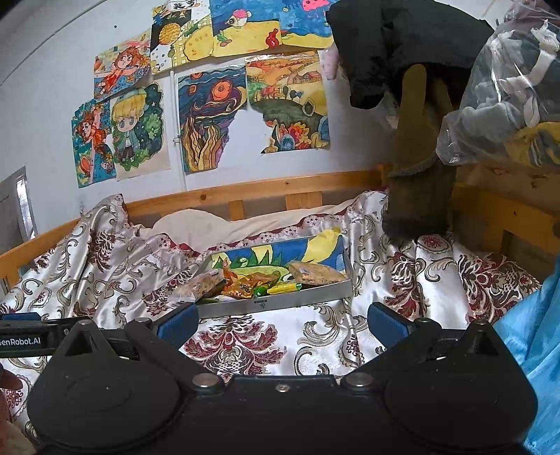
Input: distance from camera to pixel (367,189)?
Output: 825 millimetres.
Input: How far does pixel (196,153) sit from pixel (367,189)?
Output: 606 millimetres.
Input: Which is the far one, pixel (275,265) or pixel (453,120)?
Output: Pixel (275,265).
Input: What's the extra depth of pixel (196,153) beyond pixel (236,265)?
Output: 182 millimetres.
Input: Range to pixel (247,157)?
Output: 866 millimetres.
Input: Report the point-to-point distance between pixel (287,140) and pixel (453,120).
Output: 637 millimetres.
